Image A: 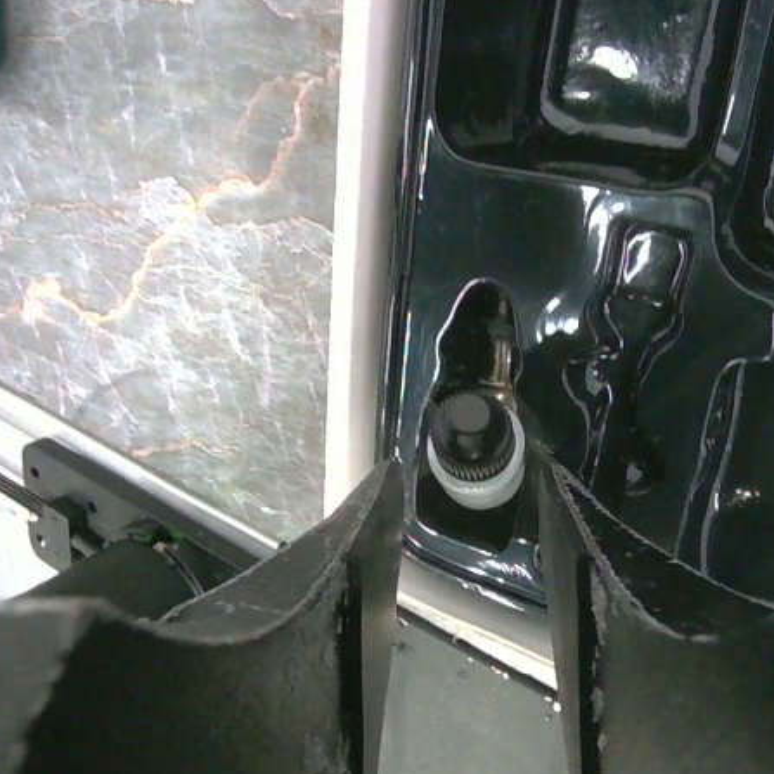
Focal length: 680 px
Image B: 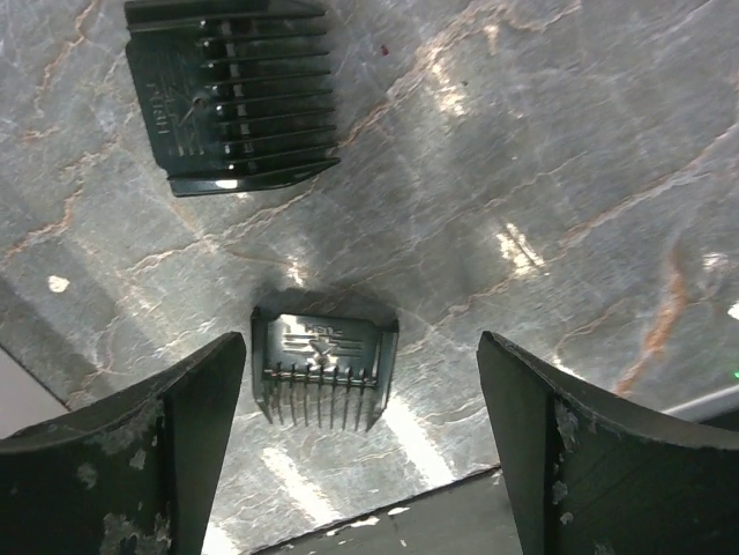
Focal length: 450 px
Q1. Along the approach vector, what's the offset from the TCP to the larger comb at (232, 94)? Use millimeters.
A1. About 32 mm along the axis.

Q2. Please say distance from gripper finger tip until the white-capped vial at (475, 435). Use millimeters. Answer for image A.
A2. About 13 mm from the white-capped vial at (475, 435).

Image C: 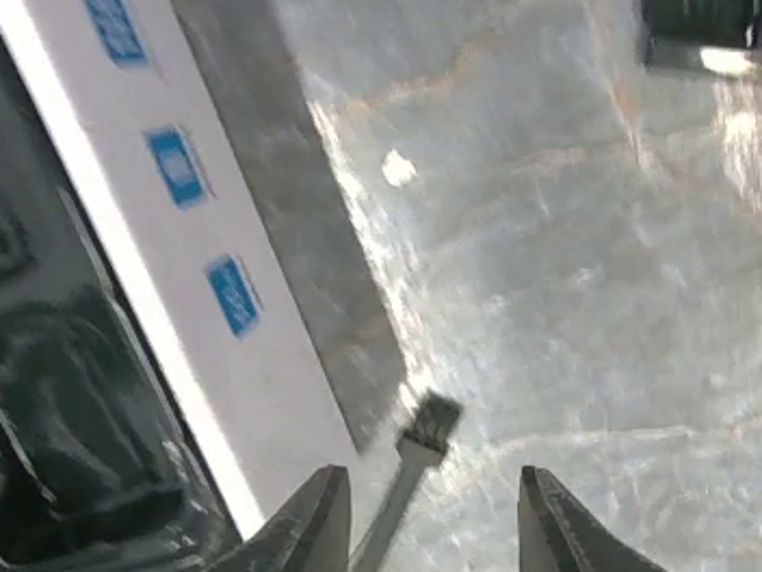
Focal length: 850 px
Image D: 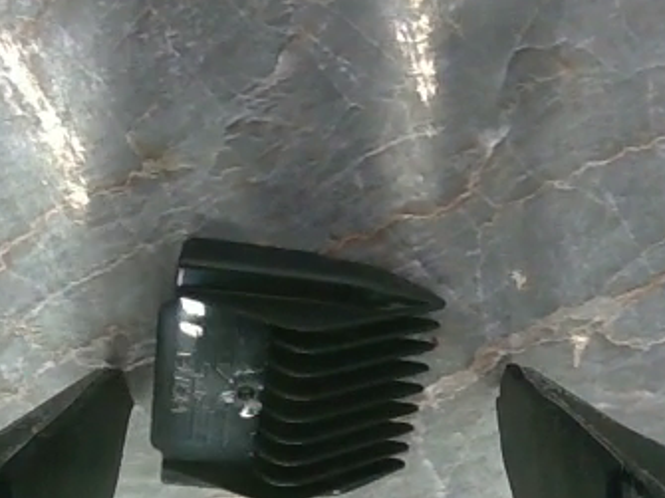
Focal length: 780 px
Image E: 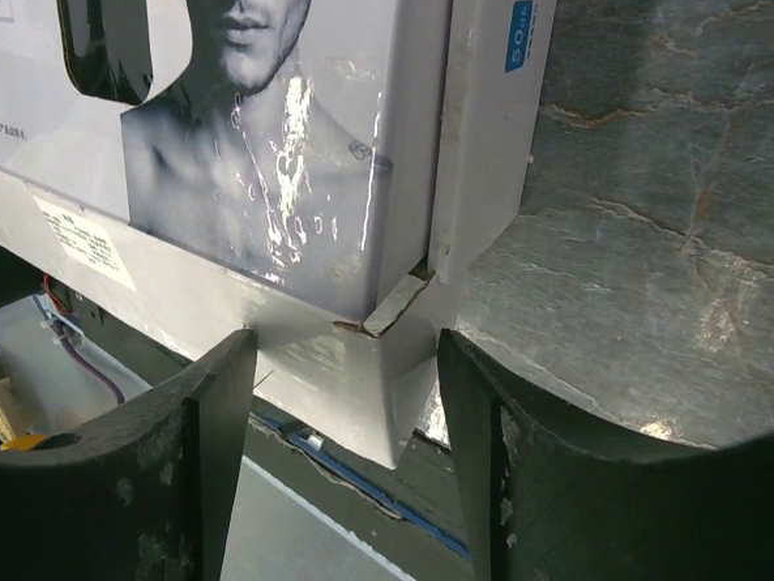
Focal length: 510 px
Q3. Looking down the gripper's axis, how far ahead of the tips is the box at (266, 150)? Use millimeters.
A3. About 15 mm.

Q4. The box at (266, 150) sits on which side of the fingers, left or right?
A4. Left, I think.

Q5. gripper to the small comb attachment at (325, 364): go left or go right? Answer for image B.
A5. Confirmed: left.

